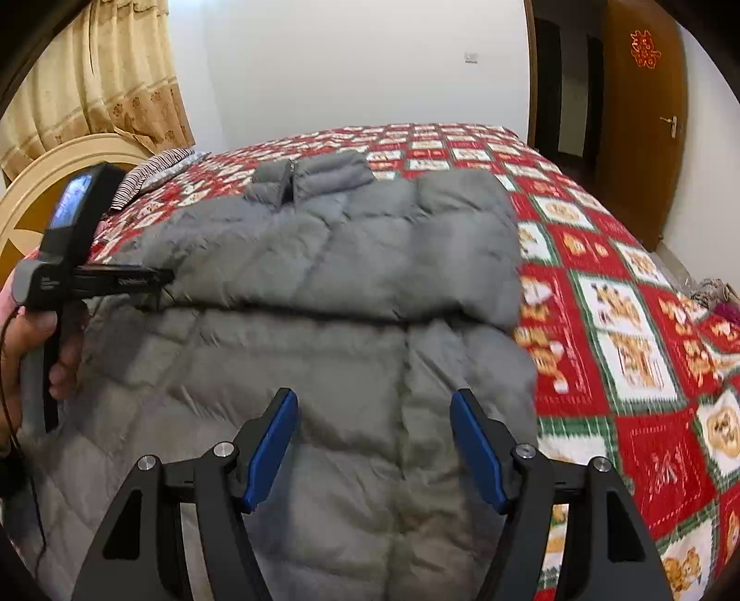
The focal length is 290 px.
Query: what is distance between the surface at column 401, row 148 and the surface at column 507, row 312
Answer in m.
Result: 0.619 metres
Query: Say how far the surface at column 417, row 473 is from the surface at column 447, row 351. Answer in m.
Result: 0.064 metres
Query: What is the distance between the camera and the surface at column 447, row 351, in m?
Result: 0.144 metres
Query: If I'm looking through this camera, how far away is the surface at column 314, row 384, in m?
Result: 0.146 metres
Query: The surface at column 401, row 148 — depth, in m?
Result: 0.613 metres
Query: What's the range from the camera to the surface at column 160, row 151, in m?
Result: 1.207 metres
